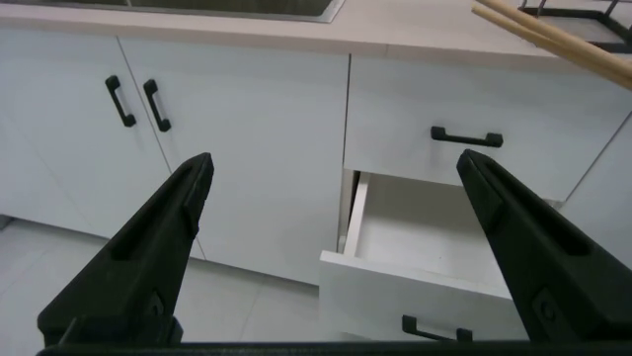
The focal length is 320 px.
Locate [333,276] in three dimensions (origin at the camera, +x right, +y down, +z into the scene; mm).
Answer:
(28, 137, 482)

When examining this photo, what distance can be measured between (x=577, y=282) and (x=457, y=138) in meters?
0.455

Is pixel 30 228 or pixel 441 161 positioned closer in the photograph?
pixel 441 161

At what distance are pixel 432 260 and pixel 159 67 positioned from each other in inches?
24.61

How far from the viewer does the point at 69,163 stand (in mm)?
780

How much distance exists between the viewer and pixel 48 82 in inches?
24.86

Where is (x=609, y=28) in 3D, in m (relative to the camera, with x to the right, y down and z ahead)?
(0.416, -0.220, 0.458)

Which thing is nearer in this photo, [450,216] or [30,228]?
[450,216]

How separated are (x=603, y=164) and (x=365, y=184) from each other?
364mm

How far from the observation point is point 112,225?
36.03 inches

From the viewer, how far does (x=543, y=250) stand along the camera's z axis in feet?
0.276

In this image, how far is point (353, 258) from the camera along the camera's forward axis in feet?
1.530

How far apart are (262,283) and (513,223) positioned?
0.949 metres

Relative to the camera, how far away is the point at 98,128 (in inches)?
26.74

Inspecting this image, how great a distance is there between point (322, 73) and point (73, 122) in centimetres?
55.7

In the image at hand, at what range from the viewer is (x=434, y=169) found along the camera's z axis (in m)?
0.559

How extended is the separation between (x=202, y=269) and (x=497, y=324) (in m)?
0.813

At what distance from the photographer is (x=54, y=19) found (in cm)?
52.7

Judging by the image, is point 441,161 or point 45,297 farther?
point 45,297

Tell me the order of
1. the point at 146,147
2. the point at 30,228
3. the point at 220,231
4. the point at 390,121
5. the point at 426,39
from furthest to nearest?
the point at 30,228 > the point at 220,231 > the point at 146,147 > the point at 390,121 > the point at 426,39

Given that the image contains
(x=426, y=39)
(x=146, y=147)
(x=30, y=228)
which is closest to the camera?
(x=426, y=39)

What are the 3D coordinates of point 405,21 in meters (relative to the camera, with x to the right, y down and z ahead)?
(0.145, -0.258, 0.513)

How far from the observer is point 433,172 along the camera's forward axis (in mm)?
565
